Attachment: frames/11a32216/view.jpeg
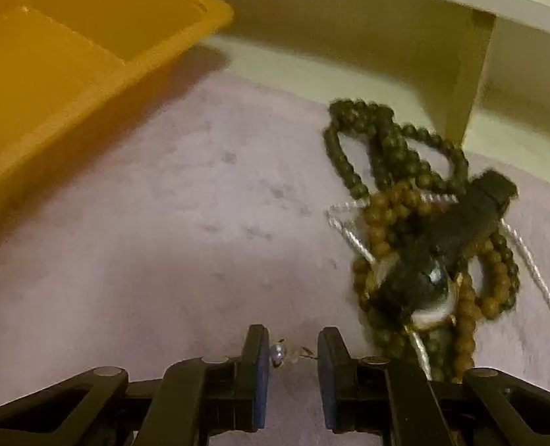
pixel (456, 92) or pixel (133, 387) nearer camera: pixel (133, 387)
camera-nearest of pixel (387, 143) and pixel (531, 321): pixel (531, 321)
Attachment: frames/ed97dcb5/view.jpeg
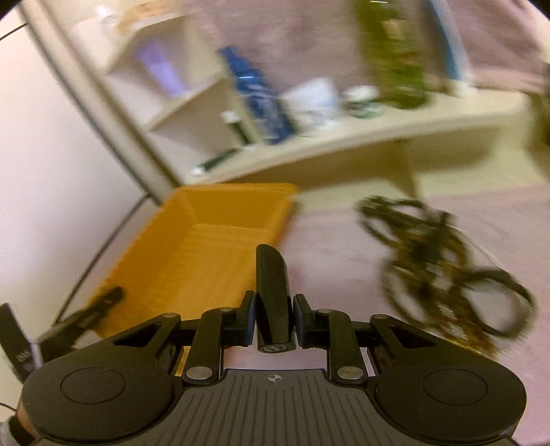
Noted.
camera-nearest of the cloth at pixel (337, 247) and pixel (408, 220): pixel (408, 220)
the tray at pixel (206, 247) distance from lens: 401 mm
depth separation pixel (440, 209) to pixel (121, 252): 281 mm
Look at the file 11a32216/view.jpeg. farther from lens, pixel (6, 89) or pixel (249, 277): pixel (6, 89)
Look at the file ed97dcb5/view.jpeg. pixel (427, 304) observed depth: 181 mm
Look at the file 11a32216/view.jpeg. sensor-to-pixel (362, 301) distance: 197 mm
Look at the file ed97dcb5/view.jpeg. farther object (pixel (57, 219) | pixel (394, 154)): pixel (57, 219)
